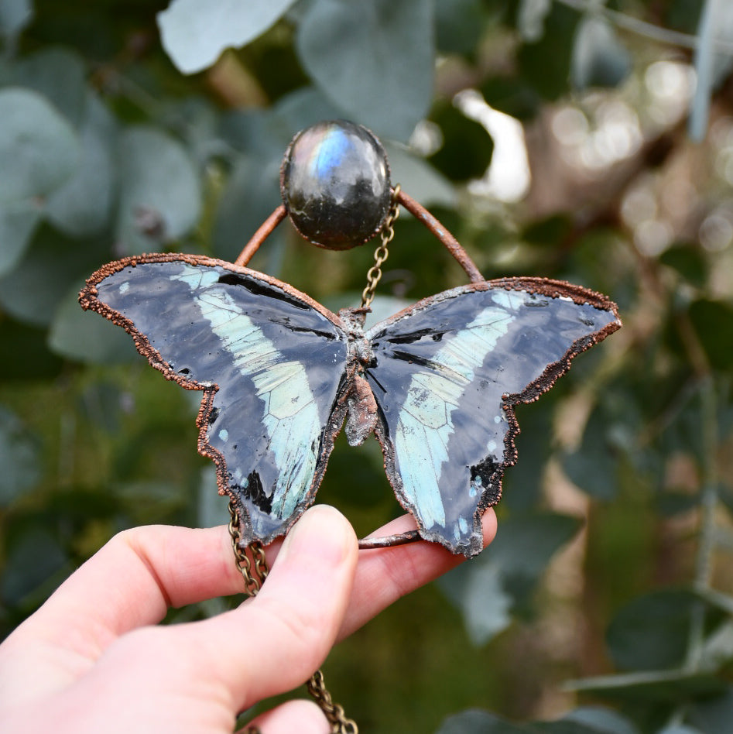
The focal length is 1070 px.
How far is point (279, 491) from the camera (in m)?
0.182
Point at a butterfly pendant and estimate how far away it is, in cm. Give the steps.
Location: (354, 382)
Endpoints: (83, 304), (536, 397)
Size in pixels = sqrt((536 - 83)**2 + (397 - 304)**2) = 462 px
Physical size ~ 8.1 cm
Depth = focal length * physical size / size in pixels = 1070 * 8.1 / 462 = 18.8 cm
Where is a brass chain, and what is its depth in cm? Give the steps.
Location: (381, 250)
Endpoints: (364, 307), (399, 185)
Size in pixels = sqrt((399 - 364)**2 + (307 - 185)**2) = 127 px
Physical size ~ 2.4 cm
Depth = focal length * physical size / size in pixels = 1070 * 2.4 / 127 = 20.2 cm
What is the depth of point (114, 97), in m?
0.253
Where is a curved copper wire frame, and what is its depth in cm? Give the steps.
Location: (442, 239)
Endpoints: (399, 193), (402, 543)
Size in pixels = sqrt((402 - 399)**2 + (543 - 193)**2) = 350 px
Physical size ~ 6.4 cm
Depth = focal length * physical size / size in pixels = 1070 * 6.4 / 350 = 19.6 cm
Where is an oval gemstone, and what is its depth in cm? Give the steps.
Location: (336, 183)
Endpoints: (330, 121), (344, 248)
Size in pixels = sqrt((344 - 330)**2 + (248 - 121)**2) = 128 px
Physical size ~ 2.3 cm
Depth = focal length * physical size / size in pixels = 1070 * 2.3 / 128 = 19.2 cm
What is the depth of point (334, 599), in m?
0.169
